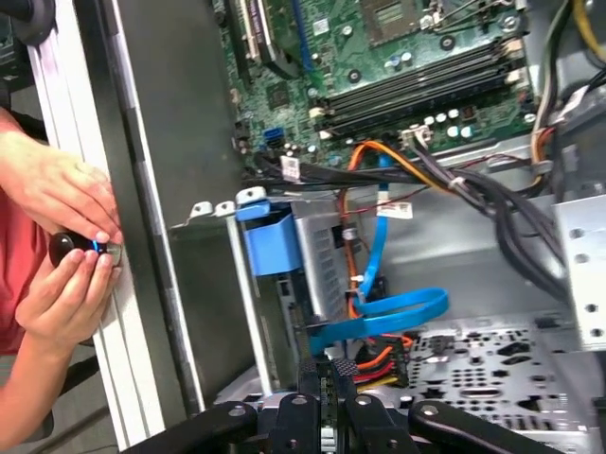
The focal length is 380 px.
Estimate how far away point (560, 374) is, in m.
0.209
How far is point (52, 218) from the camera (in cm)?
43.1
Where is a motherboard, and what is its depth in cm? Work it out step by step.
Pixel: (331, 75)
Opposite edges: (229, 83), (529, 83)
Size in the image = 529 − 229 = 300 px
True size ≈ 25.7 cm
Distance from the camera = focal length × true size / size in the image = 380 × 25.7 / 300 = 32.6 cm
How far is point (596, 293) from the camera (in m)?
0.146
